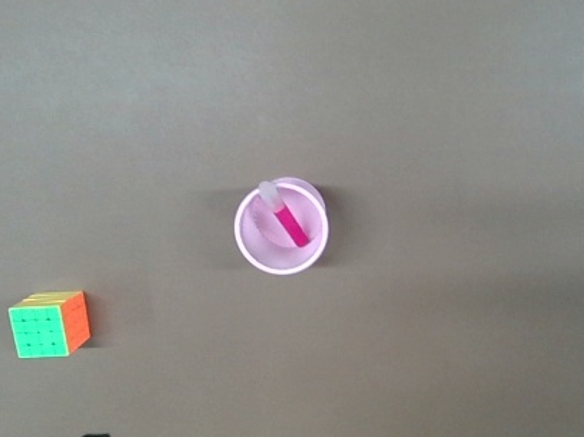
Relative to the camera, pixel x=340, y=430 sits at a depth of sixty-seven centimetres.
Pixel x=133, y=9 appears at a camera distance of sixty-two centimetres.
From where the picture was taken, pixel x=498, y=335 is about sixty-four centimetres away.
From where the picture was taken, pixel x=49, y=213 is about sixty-six centimetres away.
The depth of pixel x=423, y=220 is sixty-two centimetres.
The estimated depth of pixel x=515, y=222 from the camera is sixty-two centimetres.
In this image, the depth of pixel x=501, y=344 is roughly sixty-four centimetres.
